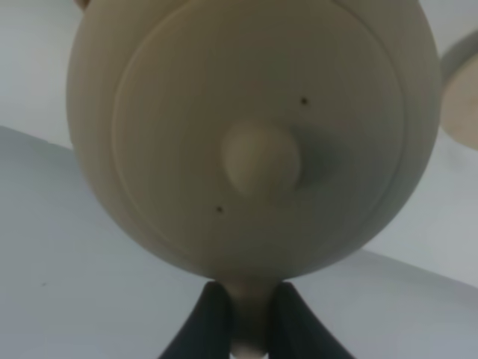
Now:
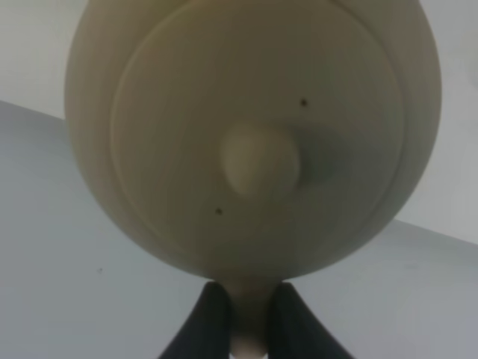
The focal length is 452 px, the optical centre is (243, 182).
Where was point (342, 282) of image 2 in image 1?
hidden
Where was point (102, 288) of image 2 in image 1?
[43, 304]
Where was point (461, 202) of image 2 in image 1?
[399, 226]
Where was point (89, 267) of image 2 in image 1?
[31, 282]
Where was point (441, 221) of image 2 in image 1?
[382, 244]
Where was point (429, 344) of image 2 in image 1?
out of view
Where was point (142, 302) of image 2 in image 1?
[85, 320]
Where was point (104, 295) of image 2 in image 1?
[45, 312]
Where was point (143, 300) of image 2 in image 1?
[86, 317]
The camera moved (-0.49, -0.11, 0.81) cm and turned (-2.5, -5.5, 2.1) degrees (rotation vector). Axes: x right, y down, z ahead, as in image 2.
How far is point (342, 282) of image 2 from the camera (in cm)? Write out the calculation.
Same point in image 1: hidden, so can't triangulate
Depth by eye ≈ 44.8 cm
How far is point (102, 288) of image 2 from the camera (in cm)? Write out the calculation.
Same point in image 1: (43, 304)
Lens distortion: small
Without the rotation = (43, 304) rotated by (2.5, 5.5, -2.1) degrees = (99, 285)
Disparity in x = 99 - 102 = -3 px, too small to triangulate
Depth by eye ≈ 41.4 cm
